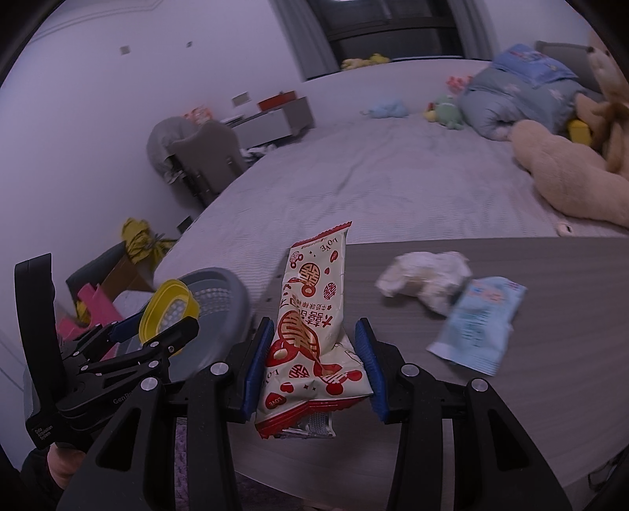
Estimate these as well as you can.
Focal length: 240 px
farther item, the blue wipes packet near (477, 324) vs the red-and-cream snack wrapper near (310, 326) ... the blue wipes packet
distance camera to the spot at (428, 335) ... 207 millimetres
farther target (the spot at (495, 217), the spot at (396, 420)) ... the spot at (495, 217)
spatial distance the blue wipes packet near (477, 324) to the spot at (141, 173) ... 1917 millimetres
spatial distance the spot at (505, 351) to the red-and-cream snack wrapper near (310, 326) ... 192 millimetres
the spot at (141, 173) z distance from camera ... 1312 millimetres
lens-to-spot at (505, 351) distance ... 161 millimetres
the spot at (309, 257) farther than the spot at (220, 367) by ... 71 millimetres
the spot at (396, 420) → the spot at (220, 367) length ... 64 millimetres
